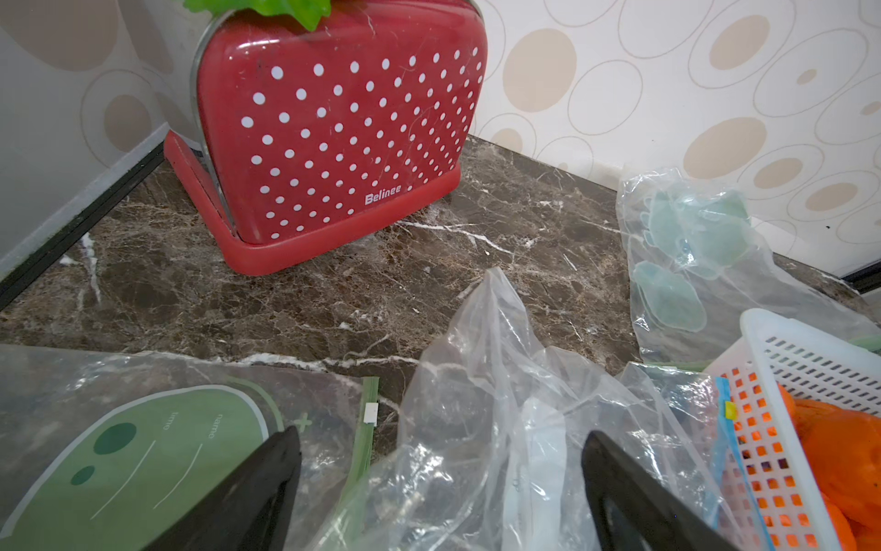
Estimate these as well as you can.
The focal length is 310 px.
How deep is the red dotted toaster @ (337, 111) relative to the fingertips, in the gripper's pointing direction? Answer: Approximately 17.0 cm.
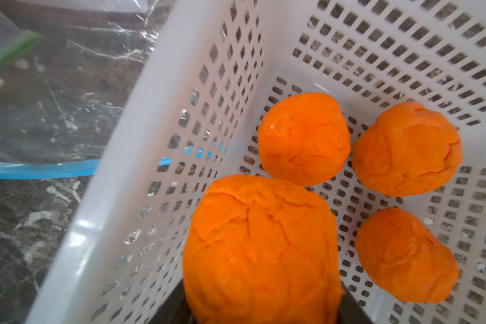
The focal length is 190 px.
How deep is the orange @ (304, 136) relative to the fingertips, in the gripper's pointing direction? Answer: Approximately 5.7 cm.
